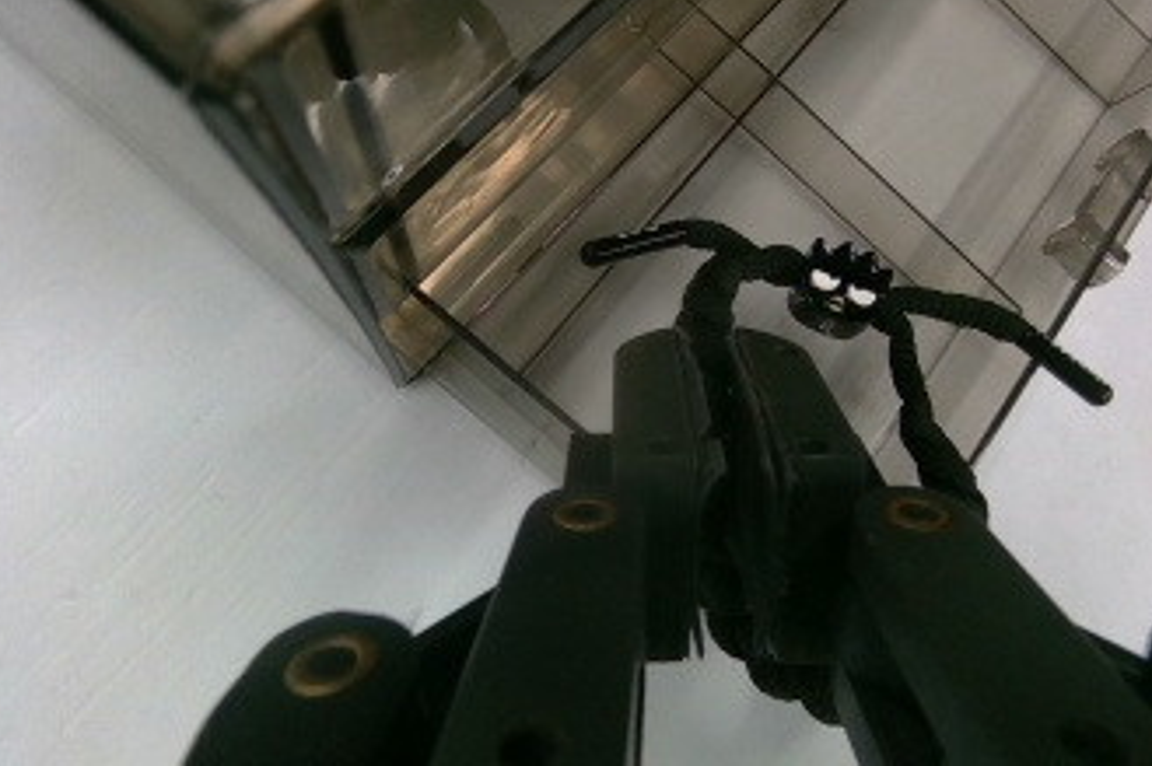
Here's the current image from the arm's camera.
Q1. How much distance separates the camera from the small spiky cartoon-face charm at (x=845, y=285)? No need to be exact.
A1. 0.10m

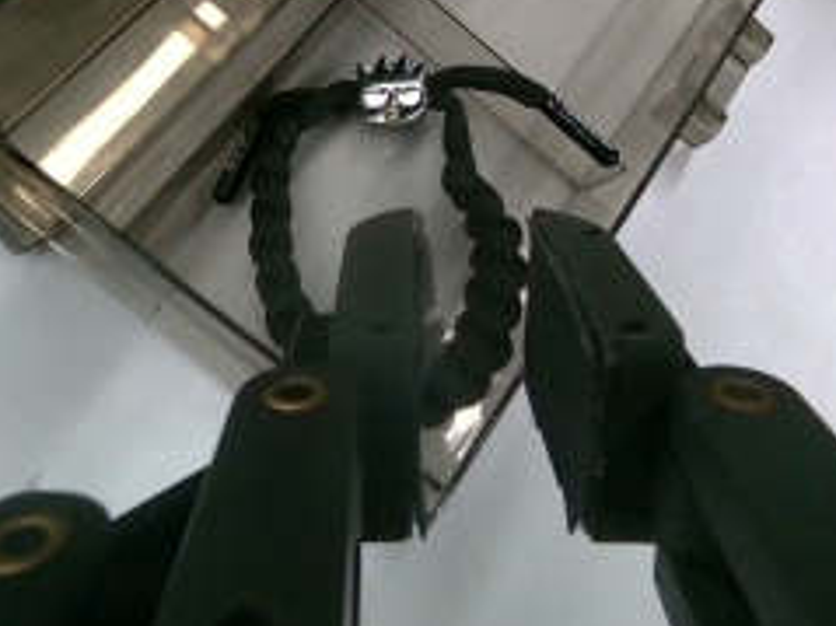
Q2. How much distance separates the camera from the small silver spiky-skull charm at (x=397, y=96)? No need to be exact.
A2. 0.15m

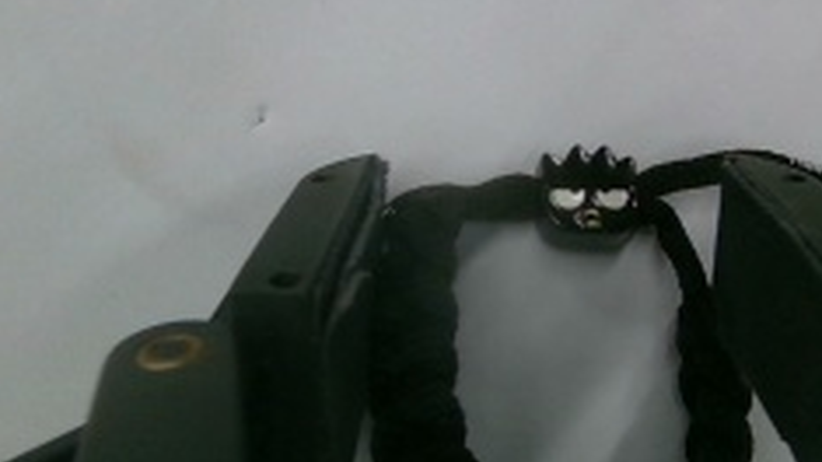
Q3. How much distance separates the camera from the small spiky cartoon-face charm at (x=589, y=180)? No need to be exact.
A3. 0.11m

